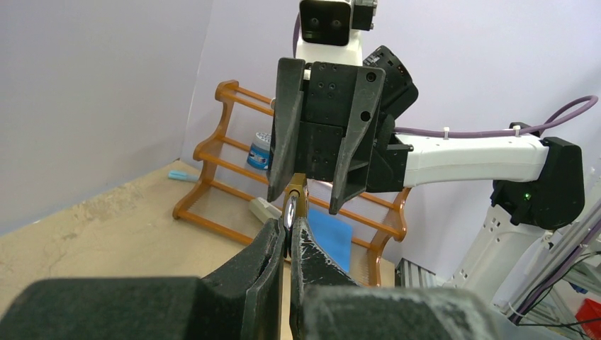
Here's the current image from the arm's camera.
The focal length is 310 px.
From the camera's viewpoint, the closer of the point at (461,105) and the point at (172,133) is the point at (461,105).
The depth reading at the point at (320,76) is 252 mm.
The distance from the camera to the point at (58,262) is 499 mm.
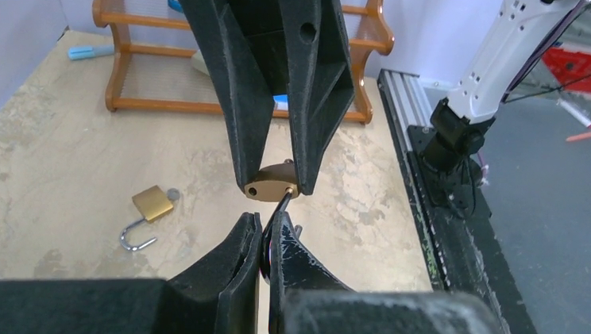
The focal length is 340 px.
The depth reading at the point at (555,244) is 593 mm.
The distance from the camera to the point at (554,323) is 499 mm.
